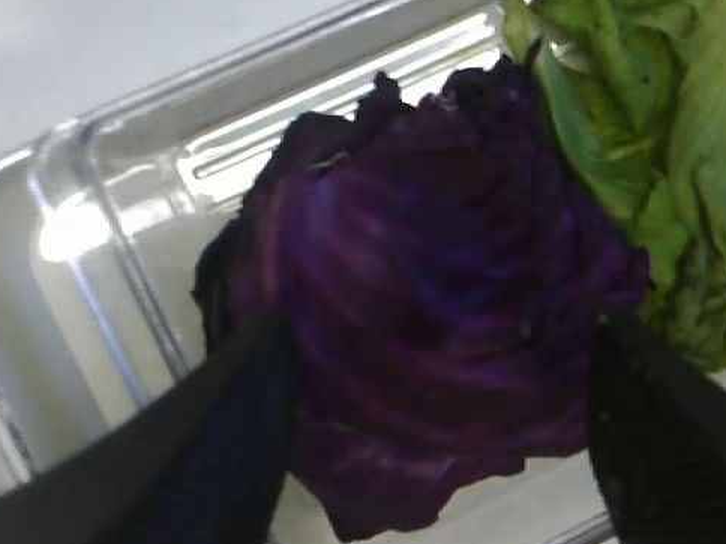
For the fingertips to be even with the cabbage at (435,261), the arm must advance 5 cm.
